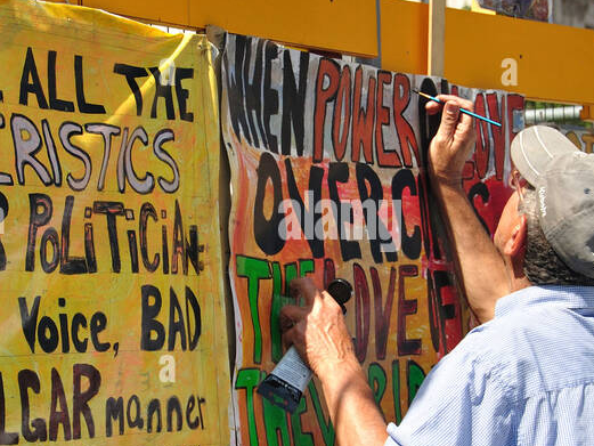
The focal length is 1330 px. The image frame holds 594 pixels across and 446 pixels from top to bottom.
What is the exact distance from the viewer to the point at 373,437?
2.77 metres

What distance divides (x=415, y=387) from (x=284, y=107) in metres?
0.95

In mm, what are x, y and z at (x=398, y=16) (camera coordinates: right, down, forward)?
(322, -651, 4240)

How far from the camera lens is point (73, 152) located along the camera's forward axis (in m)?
3.16

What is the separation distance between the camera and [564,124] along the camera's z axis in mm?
4938

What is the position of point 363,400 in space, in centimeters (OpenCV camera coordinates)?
(15, 39, 292)

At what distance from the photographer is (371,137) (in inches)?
156

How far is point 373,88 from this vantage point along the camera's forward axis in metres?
4.00

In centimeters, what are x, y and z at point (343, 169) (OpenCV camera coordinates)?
(14, -15, 386)

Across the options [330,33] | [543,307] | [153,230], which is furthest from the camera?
[330,33]

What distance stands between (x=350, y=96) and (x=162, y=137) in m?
0.75

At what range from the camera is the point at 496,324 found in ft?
8.75

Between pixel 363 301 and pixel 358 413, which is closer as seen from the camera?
pixel 358 413

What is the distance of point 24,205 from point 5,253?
0.12 m

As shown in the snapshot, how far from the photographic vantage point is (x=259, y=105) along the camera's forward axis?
367 centimetres

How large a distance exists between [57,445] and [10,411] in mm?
146

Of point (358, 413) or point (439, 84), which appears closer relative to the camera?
point (358, 413)

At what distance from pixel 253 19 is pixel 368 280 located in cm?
81

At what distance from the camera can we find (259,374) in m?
3.51

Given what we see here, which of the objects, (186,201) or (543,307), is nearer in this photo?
(543,307)

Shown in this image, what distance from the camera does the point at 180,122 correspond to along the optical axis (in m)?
3.43

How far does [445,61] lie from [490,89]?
0.82ft

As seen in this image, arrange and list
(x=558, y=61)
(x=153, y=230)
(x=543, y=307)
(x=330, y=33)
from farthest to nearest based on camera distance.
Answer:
(x=558, y=61) → (x=330, y=33) → (x=153, y=230) → (x=543, y=307)
